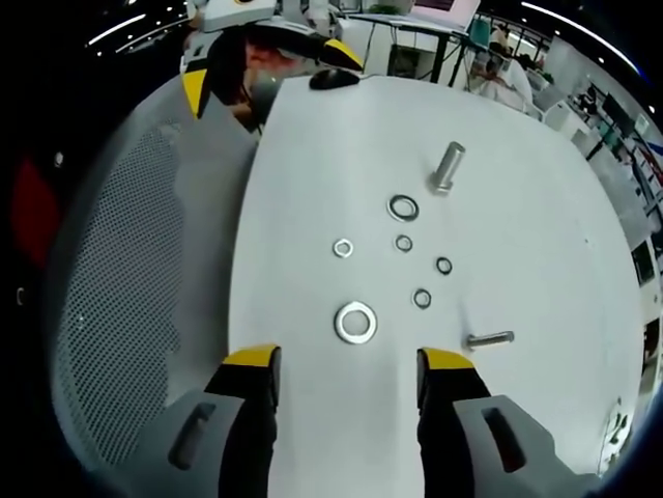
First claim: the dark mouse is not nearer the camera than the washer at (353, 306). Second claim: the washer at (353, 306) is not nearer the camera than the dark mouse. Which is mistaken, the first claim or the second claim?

the second claim

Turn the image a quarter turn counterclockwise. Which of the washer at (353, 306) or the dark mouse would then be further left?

the dark mouse

